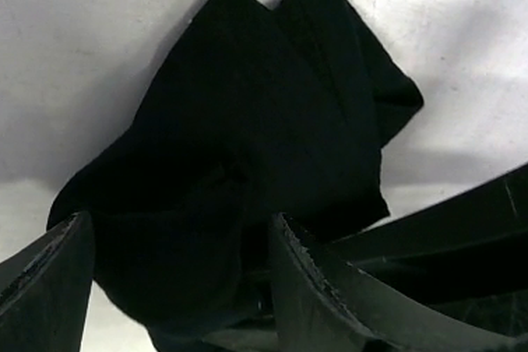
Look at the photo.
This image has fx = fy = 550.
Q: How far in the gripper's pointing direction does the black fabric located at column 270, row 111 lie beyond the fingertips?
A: 3.8 cm
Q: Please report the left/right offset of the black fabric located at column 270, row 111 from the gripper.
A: right 2.6 cm
